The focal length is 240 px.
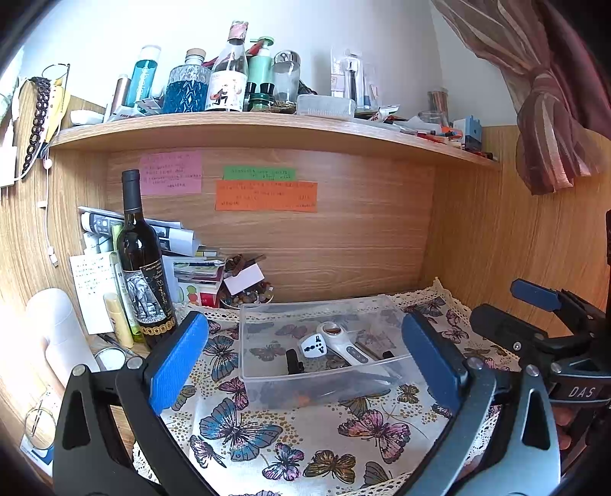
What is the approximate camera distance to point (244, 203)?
453mm

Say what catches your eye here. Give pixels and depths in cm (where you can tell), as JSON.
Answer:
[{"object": "white travel adapter", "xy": [314, 344], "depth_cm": 32.8}, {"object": "cluttered shelf", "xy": [267, 130]}, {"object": "dark wine bottle", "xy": [143, 267], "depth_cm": 25.9}, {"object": "clear plastic bin", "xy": [267, 378]}, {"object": "butterfly-print cloth", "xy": [244, 431], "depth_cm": 20.3}]

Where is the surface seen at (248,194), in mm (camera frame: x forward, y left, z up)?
(448, 114, 104)

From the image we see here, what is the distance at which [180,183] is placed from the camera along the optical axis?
16.08 inches

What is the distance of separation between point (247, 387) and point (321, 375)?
0.083m

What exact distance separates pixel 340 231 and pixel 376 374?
0.327 m

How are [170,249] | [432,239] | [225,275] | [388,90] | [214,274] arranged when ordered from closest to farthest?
1. [170,249]
2. [214,274]
3. [225,275]
4. [388,90]
5. [432,239]

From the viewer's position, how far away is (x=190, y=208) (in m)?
0.429

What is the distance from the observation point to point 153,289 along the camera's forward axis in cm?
27.5

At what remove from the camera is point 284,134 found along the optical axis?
0.279 m

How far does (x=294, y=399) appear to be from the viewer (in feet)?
0.779

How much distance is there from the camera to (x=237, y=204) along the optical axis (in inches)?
17.70

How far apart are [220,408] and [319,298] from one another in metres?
0.360

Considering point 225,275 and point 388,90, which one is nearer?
point 225,275

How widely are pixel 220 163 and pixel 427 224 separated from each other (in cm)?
52.0

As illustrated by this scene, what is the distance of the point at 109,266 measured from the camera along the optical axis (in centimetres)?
28.8

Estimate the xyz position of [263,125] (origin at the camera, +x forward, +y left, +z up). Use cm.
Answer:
(23.0, 4.6, 13.2)

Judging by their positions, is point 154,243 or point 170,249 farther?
point 170,249
